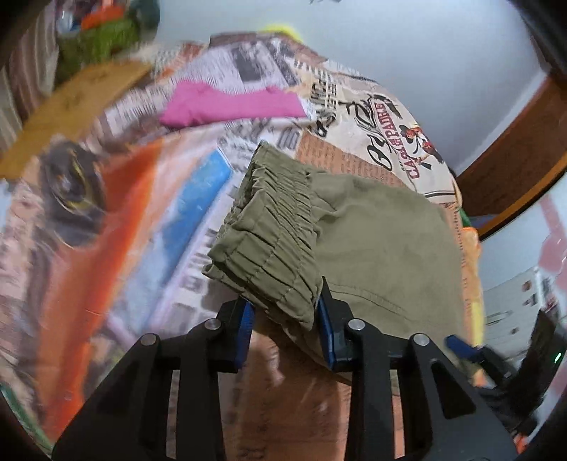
Input: Camera-to-pixel (331,252) range, in cm?
Output: approx. 16.8 centimetres
Input: How much distance separates the camera from pixel (208,120), in cm?
Output: approx. 30.3 centimetres
Input: Is pixel (364,284) at a shallower depth than pixel (174,389)? Return a boolean.
Output: false
Input: please estimate depth for pixel (403,102)
In cm, please.
Output: approx. 133.7 centimetres
Input: What's the z-distance of pixel (108,303) from the camera, in cm?
Output: approx. 13.1 centimetres
Input: Now find how far pixel (331,252) is from pixel (208,120). In cm, please.
Output: approx. 28.4 centimetres
Input: Pixel (358,260) — depth, in cm?
Output: approx. 17.4 centimetres
